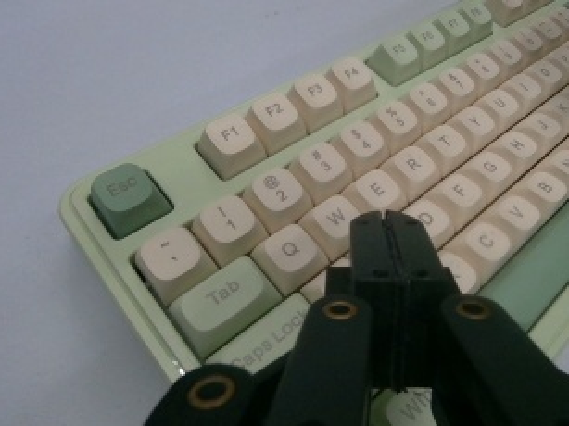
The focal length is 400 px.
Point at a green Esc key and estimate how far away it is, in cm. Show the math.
Pixel: (128, 200)
Endpoints: (112, 169), (143, 224)
Apparent size = √((143 − 112)² + (224 − 169)²) = 63 px
Actual size ≈ 1.9 cm
Distance = focal length × actual size ÷ apparent size = 400 × 1.9 ÷ 63 = 12.1 cm
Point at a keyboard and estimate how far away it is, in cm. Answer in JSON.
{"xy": [462, 126], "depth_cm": 16.2}
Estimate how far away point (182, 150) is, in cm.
14.2
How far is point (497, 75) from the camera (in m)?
0.181
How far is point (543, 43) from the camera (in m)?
0.201
